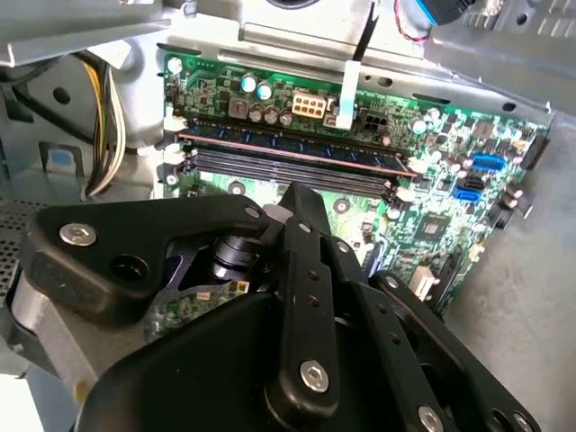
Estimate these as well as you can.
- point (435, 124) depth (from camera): 8.9 in.
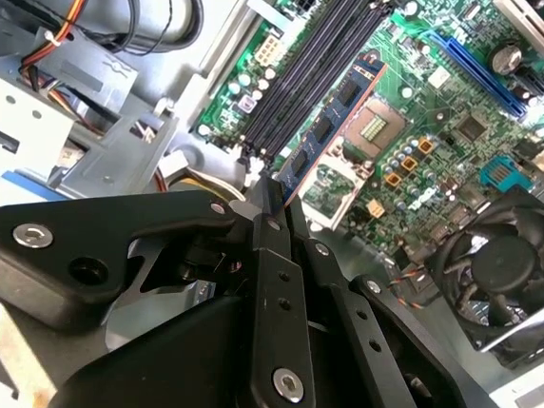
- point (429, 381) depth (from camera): 3.5 in.
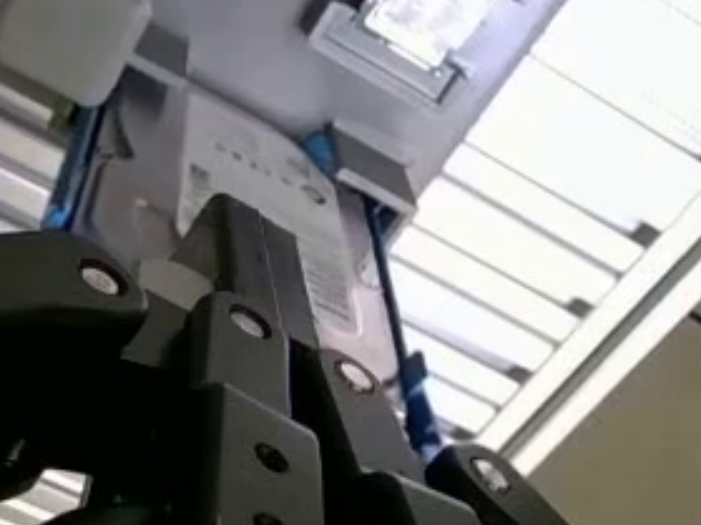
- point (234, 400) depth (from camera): 3.9 in.
